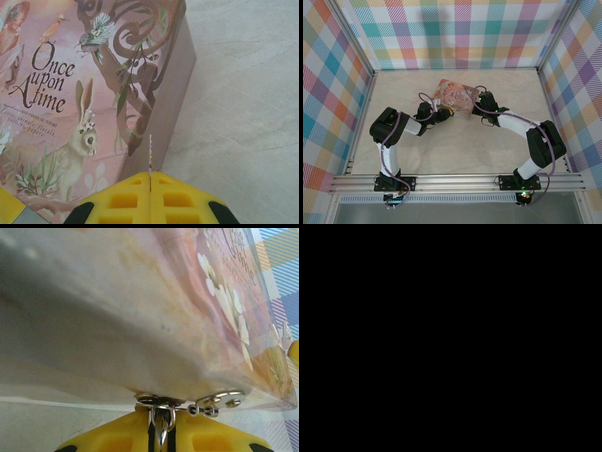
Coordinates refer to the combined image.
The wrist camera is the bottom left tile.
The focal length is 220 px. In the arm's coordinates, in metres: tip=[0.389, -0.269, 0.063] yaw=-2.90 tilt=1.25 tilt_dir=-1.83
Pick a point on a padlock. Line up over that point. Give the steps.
Padlock: at (161, 422)
Going straight down, the gripper lands at: (161, 421)
Offset right in the picture ≈ -0.013 m
Offset up in the picture ≈ -0.003 m
Picture right, in the arm's axes = (cos(yaw), sin(yaw)) = (cos(-2.90), sin(-2.90)) = (-0.971, -0.239)
Picture up, in the arm's axes = (-sin(yaw), cos(yaw)) = (0.239, -0.971)
Move = offset right × picture right + offset up × picture up = -0.013 × (-0.971, -0.239) + (-0.003) × (0.239, -0.971) = (0.012, 0.006) m
New position = tip + move = (0.389, -0.269) + (0.012, 0.006) = (0.401, -0.263) m
Distance to move = √(0.012² + 0.006²) = 0.013 m
Lined up already (within 0.02 m)? 0.013 < 0.02, so yes
